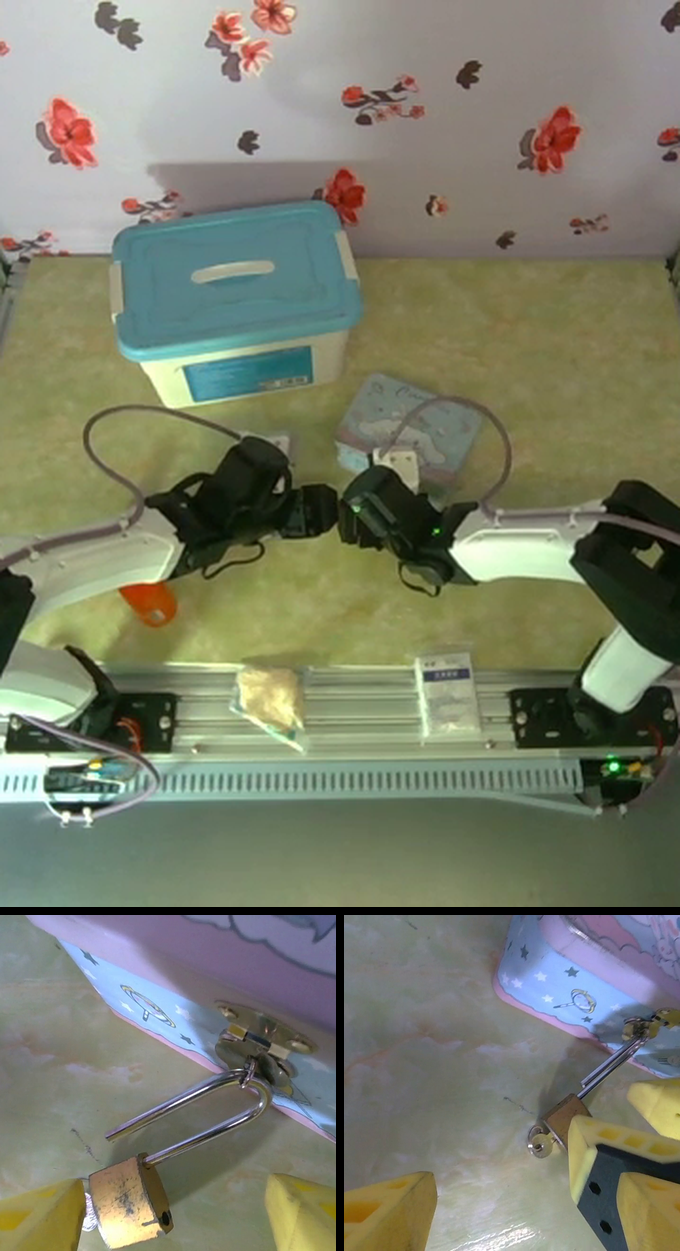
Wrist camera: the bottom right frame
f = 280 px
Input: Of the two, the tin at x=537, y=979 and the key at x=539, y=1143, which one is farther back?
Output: The key.
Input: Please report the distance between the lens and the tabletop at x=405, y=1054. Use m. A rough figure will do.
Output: 0.14 m.
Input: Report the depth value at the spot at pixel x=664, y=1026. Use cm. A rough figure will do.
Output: 15 cm.
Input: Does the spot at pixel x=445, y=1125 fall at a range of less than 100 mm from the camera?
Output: No.
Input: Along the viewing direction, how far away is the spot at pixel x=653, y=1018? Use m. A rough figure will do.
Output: 0.14 m.
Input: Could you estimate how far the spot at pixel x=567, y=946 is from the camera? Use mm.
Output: 114 mm.
